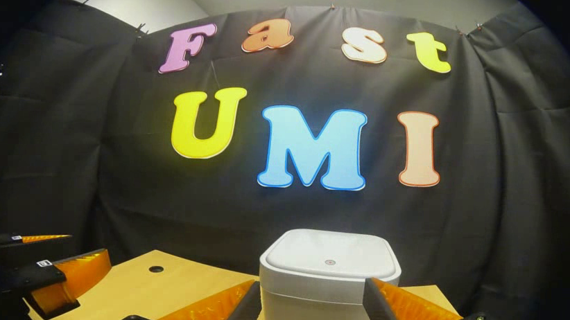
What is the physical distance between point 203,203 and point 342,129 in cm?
55.9

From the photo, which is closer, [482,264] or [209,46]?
[482,264]

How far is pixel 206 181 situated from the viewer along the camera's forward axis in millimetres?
739

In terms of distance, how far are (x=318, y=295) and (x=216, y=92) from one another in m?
0.788

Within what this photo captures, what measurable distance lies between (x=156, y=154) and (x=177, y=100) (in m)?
0.246

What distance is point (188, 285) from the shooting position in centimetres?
52.1

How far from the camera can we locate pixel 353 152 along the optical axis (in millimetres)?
683

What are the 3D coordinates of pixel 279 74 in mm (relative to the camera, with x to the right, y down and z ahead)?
(-30, -367, 773)

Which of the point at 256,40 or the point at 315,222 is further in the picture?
the point at 256,40

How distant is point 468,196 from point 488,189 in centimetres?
10.8

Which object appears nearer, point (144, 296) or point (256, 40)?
point (144, 296)

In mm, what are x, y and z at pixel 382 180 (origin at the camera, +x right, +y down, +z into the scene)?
(315, 70, 659)

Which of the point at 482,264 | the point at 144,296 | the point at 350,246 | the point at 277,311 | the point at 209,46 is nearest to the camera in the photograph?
the point at 277,311

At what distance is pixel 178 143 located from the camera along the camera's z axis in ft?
2.451

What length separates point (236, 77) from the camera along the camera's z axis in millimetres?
790

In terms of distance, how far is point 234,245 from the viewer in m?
0.704

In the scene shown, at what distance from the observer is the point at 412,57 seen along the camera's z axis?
71.2 centimetres

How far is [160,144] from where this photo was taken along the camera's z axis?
0.772 meters

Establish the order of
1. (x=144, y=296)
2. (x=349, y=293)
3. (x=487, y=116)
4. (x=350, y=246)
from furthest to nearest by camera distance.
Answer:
1. (x=487, y=116)
2. (x=144, y=296)
3. (x=350, y=246)
4. (x=349, y=293)

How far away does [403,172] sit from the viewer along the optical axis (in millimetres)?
649

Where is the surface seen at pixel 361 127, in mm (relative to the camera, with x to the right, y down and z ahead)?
(251, -130, 695)

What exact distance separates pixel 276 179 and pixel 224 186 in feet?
0.608

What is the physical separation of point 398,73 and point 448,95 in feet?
0.740
